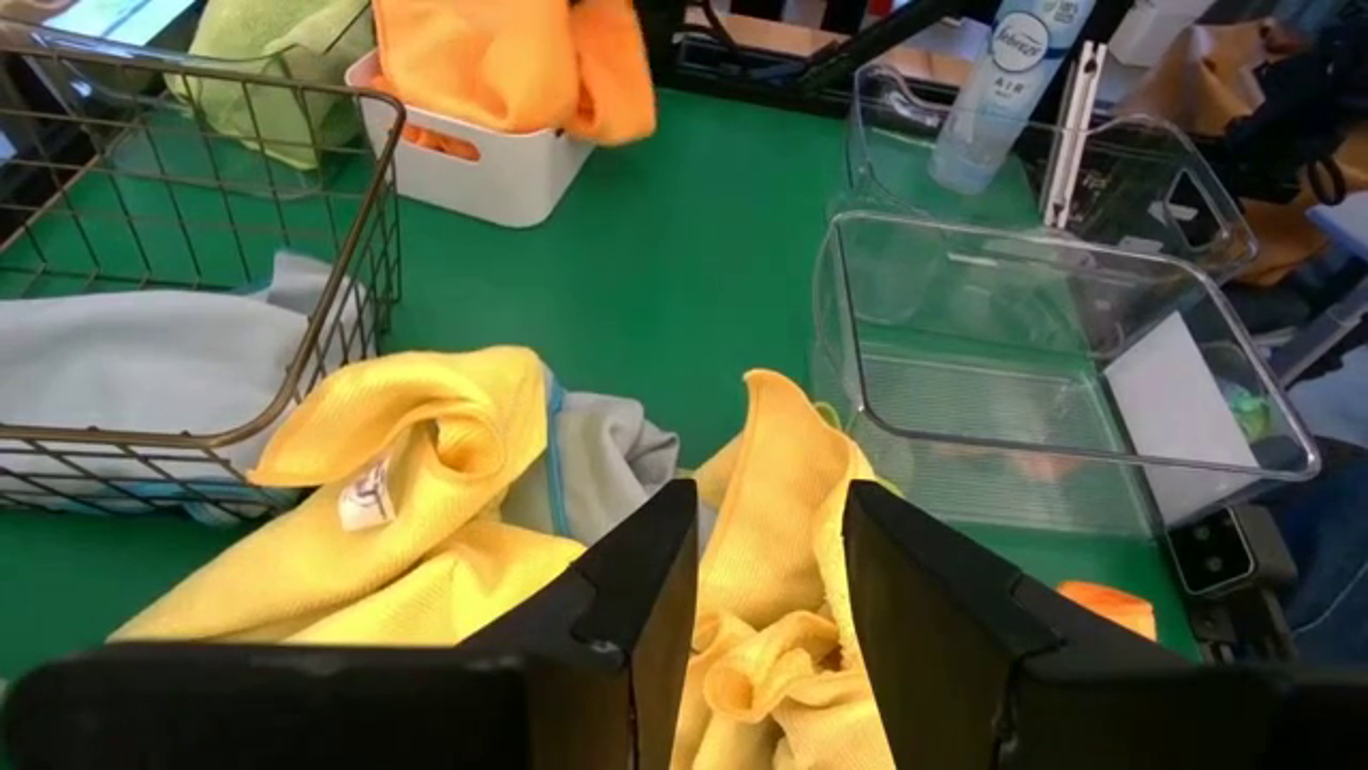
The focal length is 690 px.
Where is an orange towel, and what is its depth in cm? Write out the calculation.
Pixel: (516, 65)
Opposite edges: (383, 72), (648, 72)
Size in pixels = 648 − 383 = 265 px
Physical size ≈ 17.4 cm
Distance = focal length × physical size / size in pixels = 690 × 17.4 / 265 = 45.3 cm
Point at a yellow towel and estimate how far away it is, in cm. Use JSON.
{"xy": [430, 416], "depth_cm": 26.4}
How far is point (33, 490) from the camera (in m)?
0.300
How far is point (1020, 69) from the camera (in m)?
0.511
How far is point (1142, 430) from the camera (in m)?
0.435
